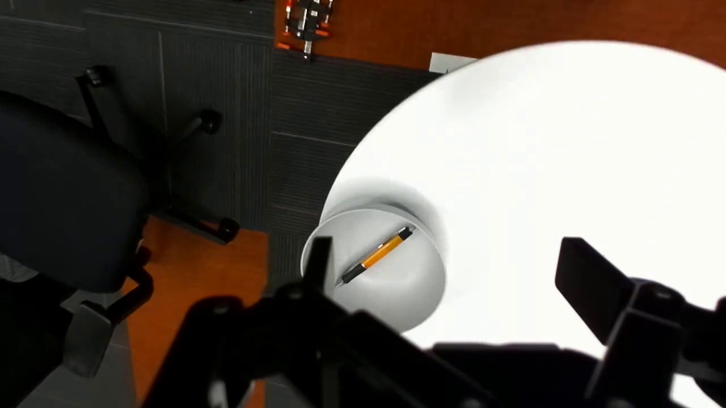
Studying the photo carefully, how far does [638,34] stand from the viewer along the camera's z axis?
3.379 feet

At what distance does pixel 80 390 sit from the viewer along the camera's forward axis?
1930 mm

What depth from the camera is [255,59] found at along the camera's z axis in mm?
1218

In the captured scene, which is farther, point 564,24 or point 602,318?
point 564,24

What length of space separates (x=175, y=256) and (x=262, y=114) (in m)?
0.660

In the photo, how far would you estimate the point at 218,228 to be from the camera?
55.65 inches

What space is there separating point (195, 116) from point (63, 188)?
0.470m

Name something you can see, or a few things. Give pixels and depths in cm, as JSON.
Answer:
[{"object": "pen", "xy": [379, 256], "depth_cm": 52.0}, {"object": "round table", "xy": [544, 148], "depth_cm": 45.6}, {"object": "grey bowl", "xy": [406, 294], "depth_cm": 53.7}]

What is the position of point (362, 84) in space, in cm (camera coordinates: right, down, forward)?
(-1.0, -34.8, 119.4)

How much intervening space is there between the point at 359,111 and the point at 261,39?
0.344 meters

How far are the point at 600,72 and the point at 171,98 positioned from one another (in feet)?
4.085

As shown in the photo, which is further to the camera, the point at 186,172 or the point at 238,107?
the point at 186,172

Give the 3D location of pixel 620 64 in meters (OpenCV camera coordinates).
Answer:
(0.251, -0.140, 0.413)

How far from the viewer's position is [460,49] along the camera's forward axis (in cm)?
111.5

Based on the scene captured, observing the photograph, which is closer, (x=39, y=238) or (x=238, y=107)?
(x=39, y=238)

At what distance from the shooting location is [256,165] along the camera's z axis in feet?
4.412

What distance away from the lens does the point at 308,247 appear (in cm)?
49.0

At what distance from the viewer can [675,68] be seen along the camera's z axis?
1.332 feet
